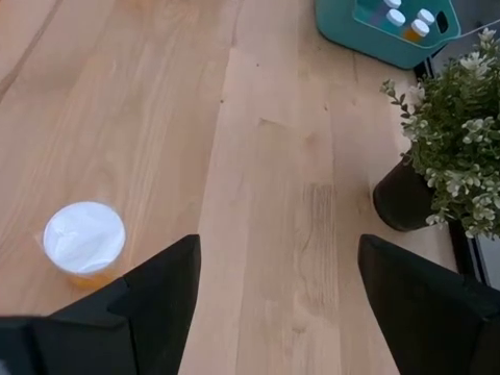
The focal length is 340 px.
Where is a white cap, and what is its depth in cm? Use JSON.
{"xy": [83, 233], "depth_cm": 20.0}
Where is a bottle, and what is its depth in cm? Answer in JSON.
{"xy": [417, 30], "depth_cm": 47.6}
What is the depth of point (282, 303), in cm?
29.2
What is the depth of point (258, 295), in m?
0.288
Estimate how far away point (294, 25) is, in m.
0.483
